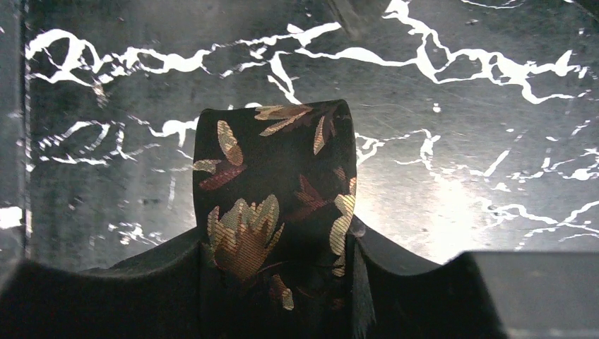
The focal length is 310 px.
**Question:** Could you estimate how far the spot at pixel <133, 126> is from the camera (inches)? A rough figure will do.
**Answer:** ~6 inches

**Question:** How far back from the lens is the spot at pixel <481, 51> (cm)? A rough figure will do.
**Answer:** ~16 centimeters

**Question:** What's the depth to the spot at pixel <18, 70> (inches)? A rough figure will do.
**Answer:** ~6 inches

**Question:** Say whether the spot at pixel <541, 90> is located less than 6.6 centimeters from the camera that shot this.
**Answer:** nope

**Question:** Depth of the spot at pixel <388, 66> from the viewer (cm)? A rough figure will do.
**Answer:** ~16 centimeters

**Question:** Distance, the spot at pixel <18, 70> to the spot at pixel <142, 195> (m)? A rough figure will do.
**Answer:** ~0.09 meters

